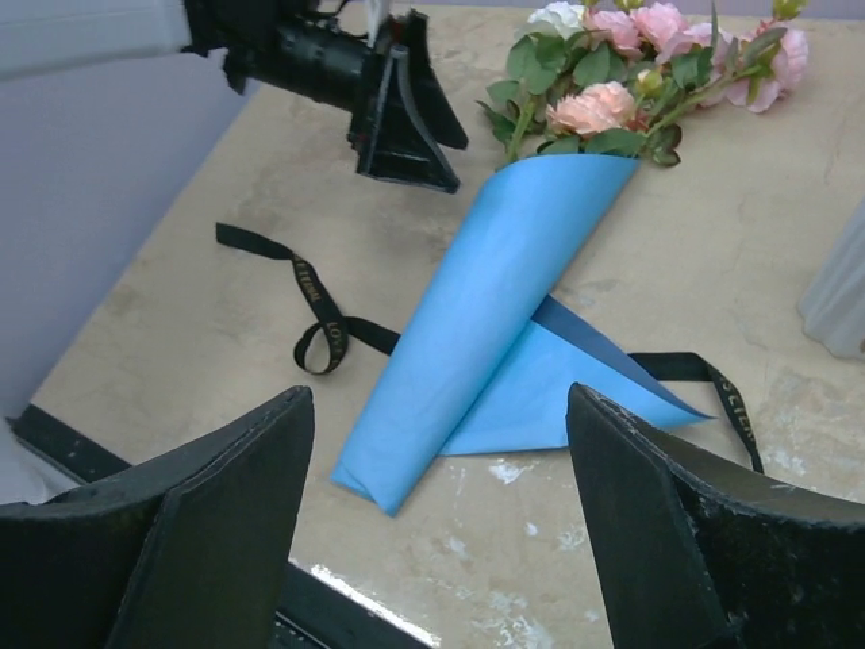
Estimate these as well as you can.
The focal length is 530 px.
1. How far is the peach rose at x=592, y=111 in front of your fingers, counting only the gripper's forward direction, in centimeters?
36.9 centimetres
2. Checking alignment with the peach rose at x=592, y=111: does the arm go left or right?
Right
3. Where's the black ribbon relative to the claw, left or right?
Right
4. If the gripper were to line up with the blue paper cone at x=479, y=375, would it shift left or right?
Right
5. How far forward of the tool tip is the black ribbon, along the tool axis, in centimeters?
17.3 centimetres
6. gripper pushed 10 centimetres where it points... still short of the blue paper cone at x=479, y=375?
Yes
